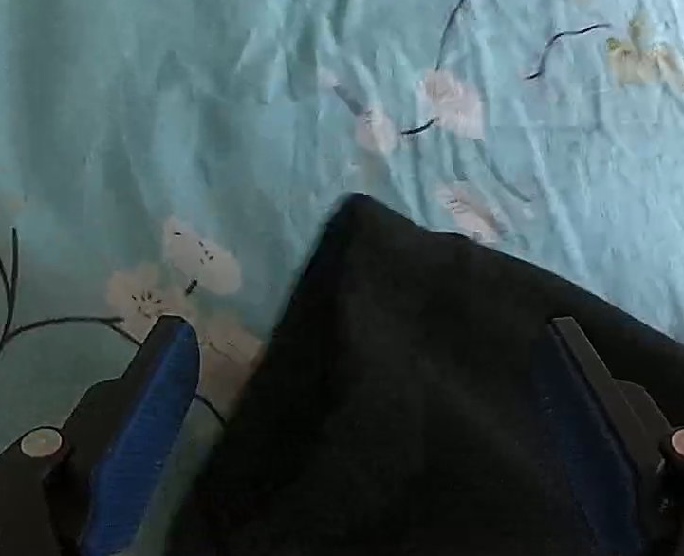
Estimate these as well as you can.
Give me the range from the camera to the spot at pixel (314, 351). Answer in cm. 17.9 centimeters
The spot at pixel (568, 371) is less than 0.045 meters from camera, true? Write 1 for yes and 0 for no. 0
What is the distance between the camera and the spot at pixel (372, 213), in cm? 19.6 centimeters
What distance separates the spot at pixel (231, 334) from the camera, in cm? 17.4 centimeters
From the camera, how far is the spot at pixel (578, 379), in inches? 3.7 inches
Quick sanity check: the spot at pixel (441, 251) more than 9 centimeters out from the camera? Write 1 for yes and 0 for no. 1
